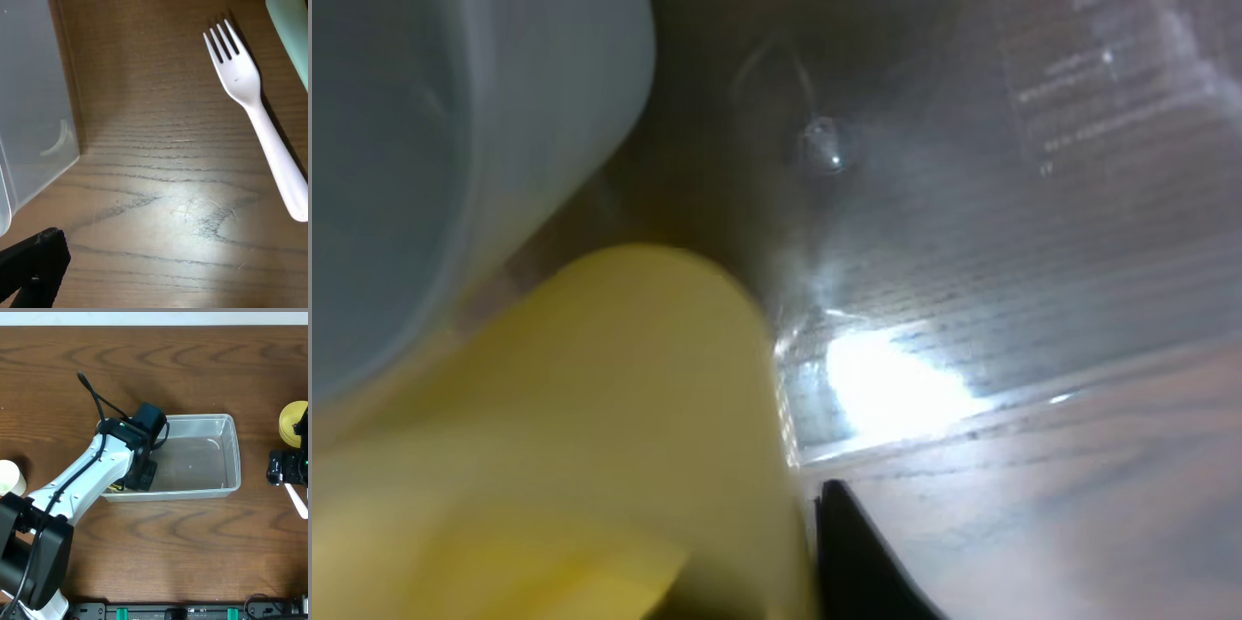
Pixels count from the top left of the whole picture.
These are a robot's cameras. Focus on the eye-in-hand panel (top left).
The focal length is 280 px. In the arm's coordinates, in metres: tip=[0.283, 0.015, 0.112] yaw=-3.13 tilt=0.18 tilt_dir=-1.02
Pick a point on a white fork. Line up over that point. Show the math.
White fork: at (262, 128)
Where the gripper would land: (211, 153)
Error right in the image: about 0.036 m
Error up in the image: about 0.022 m
Image right, in the arm's axes = (cos(yaw), sin(yaw)) = (cos(-3.13), sin(-3.13)) = (-1.000, -0.012)
Image up, in the arm's axes = (-sin(yaw), cos(yaw)) = (0.012, -1.000)
Move = error right * image right + error up * image up = 0.036 * (-1.000, -0.012) + 0.022 * (0.012, -1.000) = (-0.036, -0.022) m
New position = tip + move = (0.283, 0.015) + (-0.036, -0.022) = (0.247, -0.007) m
Distance to move = sqrt((-0.036)^2 + (-0.022)^2) = 0.042 m
Already lined up (within 0.02 m)? 0.042 >= 0.02, so no
